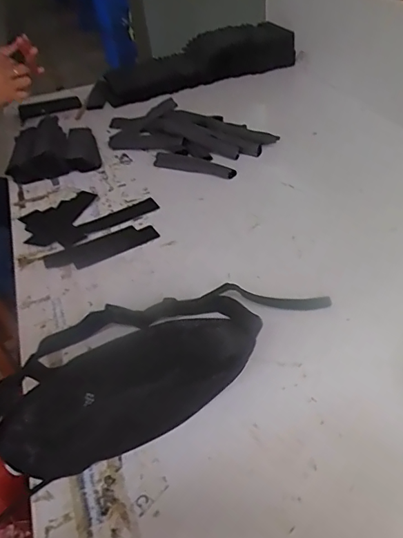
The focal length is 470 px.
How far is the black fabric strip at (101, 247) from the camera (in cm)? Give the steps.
Endpoints: (46, 268), (155, 230)
Real size ≈ 20.2 cm
Apparent size = √((155 - 46)² + (268 - 230)²) = 115 px
Depth = focal length × real size / apparent size = 470 × 20.2 / 115 = 82.6 cm
